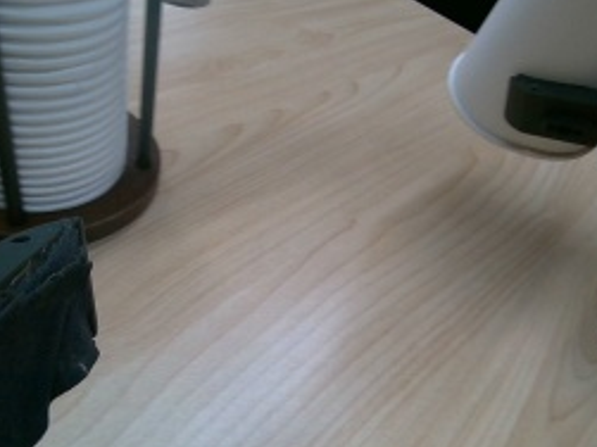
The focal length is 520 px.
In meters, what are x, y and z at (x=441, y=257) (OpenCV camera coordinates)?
(0.076, 0.018, 0.275)

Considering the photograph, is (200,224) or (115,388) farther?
(200,224)

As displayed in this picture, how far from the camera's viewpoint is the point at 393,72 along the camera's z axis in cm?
42.1

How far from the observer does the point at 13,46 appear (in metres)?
0.162

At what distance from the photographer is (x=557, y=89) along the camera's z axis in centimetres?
21.1

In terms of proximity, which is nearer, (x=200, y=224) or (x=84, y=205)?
(x=84, y=205)

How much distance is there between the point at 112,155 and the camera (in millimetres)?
225

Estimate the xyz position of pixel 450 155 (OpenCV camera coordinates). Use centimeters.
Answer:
(10.3, -4.6, 35.1)

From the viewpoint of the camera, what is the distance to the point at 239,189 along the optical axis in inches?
10.77

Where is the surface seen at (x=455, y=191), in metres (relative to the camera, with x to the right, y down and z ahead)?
(0.098, -0.020, 0.323)

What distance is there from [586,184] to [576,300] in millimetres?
129

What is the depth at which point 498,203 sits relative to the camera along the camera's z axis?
0.326 m

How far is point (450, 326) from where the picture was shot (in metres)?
0.242

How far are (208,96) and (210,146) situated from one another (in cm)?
5.2

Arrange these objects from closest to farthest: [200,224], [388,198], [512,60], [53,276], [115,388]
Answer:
[53,276]
[115,388]
[512,60]
[200,224]
[388,198]

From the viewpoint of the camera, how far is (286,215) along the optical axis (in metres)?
0.269

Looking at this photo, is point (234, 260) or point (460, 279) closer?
point (234, 260)

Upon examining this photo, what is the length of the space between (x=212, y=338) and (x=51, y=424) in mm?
64

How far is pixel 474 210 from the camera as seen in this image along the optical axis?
31.4cm

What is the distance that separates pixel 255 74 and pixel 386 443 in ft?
0.857

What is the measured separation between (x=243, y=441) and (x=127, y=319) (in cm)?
6.6

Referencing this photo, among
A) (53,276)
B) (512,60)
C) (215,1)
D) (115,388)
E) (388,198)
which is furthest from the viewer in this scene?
(215,1)

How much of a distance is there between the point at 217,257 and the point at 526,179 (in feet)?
0.761
